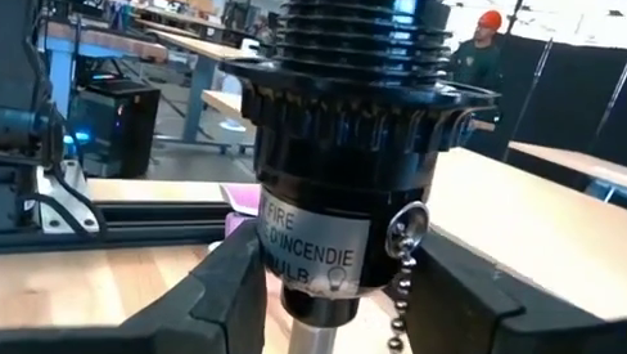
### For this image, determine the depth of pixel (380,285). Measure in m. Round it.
Looks like 0.09 m.

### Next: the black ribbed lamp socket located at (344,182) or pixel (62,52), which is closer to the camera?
The black ribbed lamp socket located at (344,182).

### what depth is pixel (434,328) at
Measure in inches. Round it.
It's 3 in away.

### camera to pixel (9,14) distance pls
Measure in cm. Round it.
31 cm from the camera.

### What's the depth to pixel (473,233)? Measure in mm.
I'd estimate 523 mm.

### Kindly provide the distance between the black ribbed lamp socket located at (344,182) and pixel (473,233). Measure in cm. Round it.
Best guess: 49 cm.

